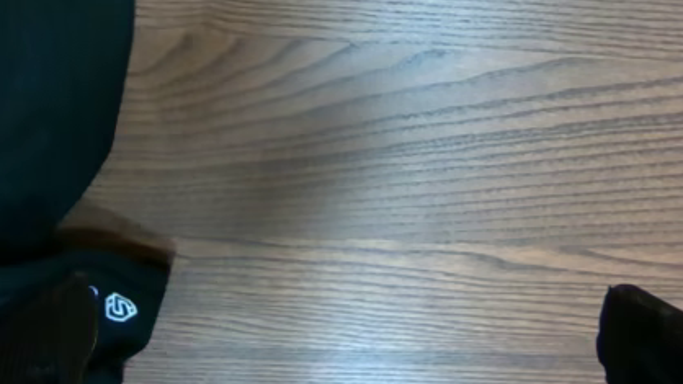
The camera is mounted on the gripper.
Input: Along the gripper's pointing direction, would the small white logo at pixel (123, 309) lie beyond a 7.4 centimetres advance? Write 1 for yes and 0 for no.
Output: 1
Input: Gripper needs to go left or right to reach the small white logo at pixel (123, 309)?
Output: left
